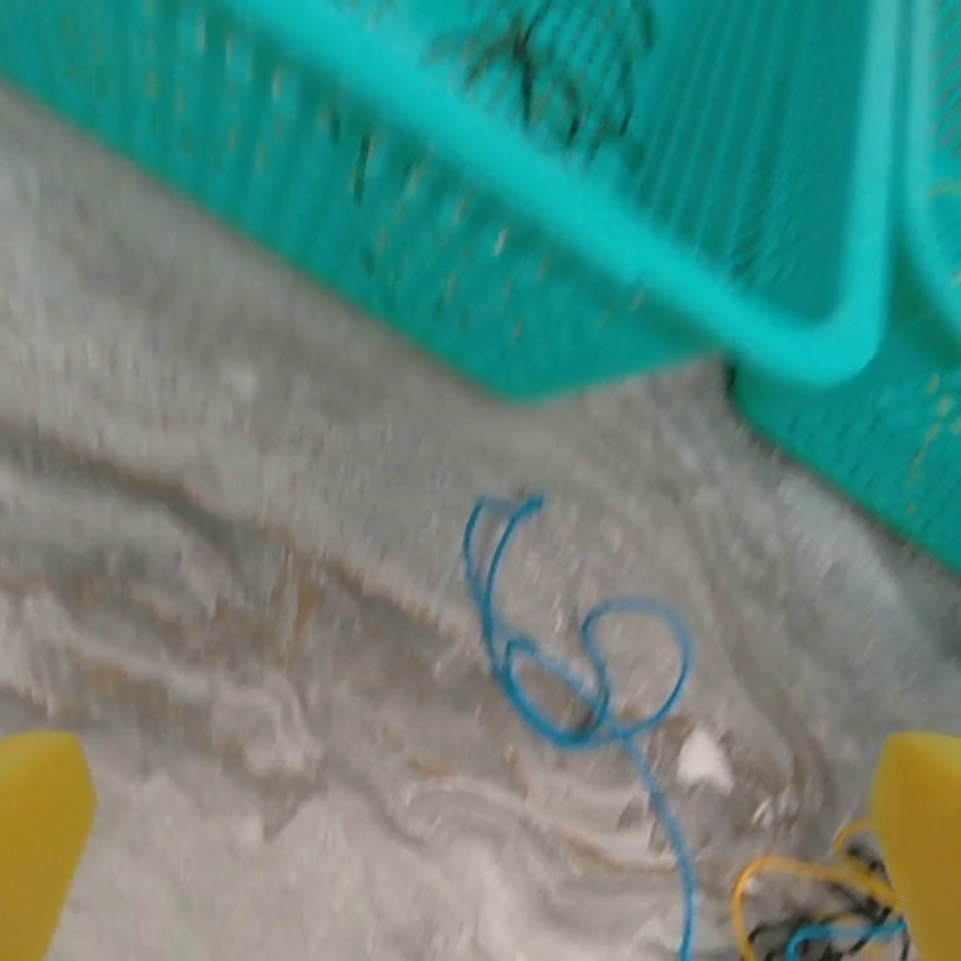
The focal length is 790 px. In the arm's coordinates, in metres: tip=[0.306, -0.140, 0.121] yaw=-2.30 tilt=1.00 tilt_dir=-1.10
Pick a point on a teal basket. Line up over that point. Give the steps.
Teal basket: at (575, 191)
Going straight down, the gripper lands at: (250, 817)
Offset right in the picture: about 0.018 m
Offset up in the picture: about 0.101 m
Picture right, in the arm's axes = (cos(yaw), sin(yaw)) = (cos(-2.30), sin(-2.30)) = (-0.666, -0.746)
Picture up, in the arm's axes = (-sin(yaw), cos(yaw)) = (0.746, -0.666)
Move = offset right * picture right + offset up * picture up = 0.018 * (-0.666, -0.746) + 0.101 * (0.746, -0.666) = (0.063, -0.081) m
Target = tip + move = (0.306, -0.140) + (0.063, -0.081) = (0.369, -0.221) m
Distance to move = sqrt(0.063^2 + (-0.081)^2) = 0.103 m
Lined up before moving (within 0.02 m)? 0.103 >= 0.02, so no
